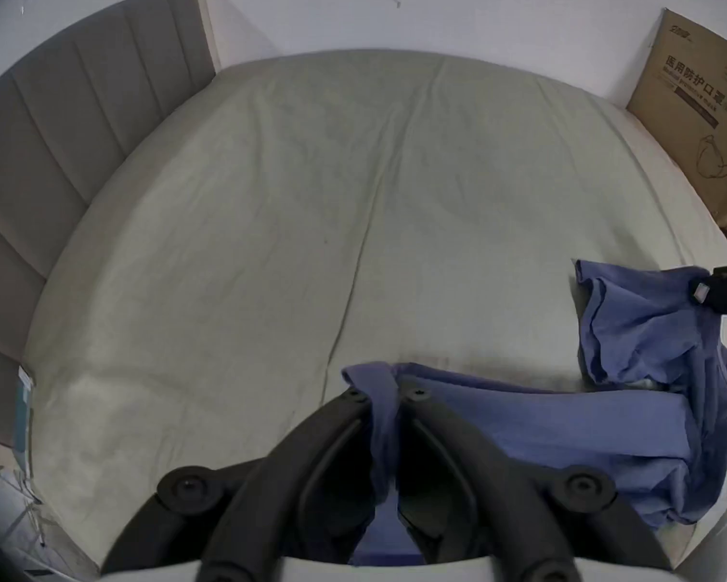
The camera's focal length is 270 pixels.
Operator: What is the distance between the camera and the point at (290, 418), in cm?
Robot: Roughly 18.5 cm from the viewpoint.
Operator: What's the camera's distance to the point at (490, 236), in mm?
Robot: Roughly 252 mm from the viewpoint.
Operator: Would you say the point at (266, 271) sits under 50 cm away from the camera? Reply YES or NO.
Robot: YES.
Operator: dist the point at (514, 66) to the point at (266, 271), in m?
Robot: My estimate is 0.925 m.
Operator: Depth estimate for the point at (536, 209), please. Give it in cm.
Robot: 26.8 cm.
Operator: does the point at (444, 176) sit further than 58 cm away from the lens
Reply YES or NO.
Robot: NO.
